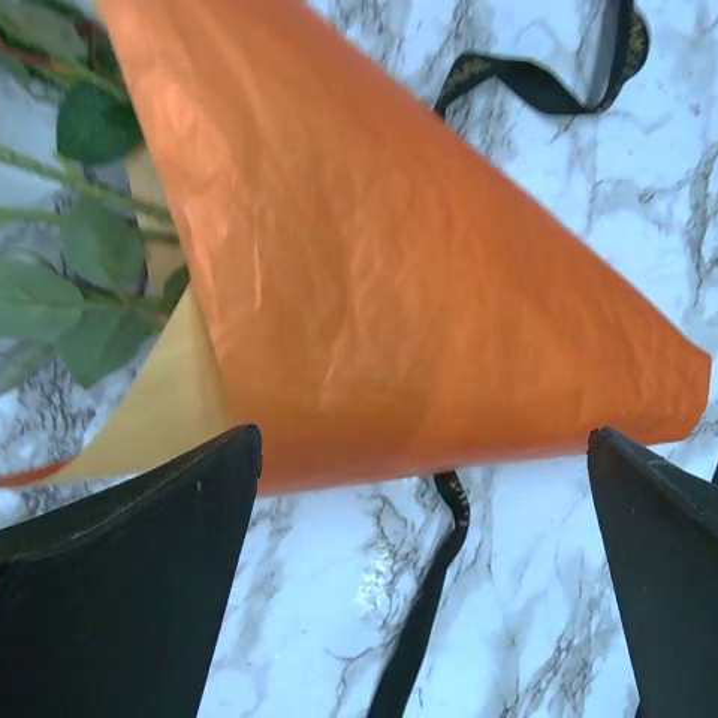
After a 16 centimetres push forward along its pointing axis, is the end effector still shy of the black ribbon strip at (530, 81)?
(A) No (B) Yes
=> B
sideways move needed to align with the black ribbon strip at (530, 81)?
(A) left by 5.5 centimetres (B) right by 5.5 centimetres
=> B
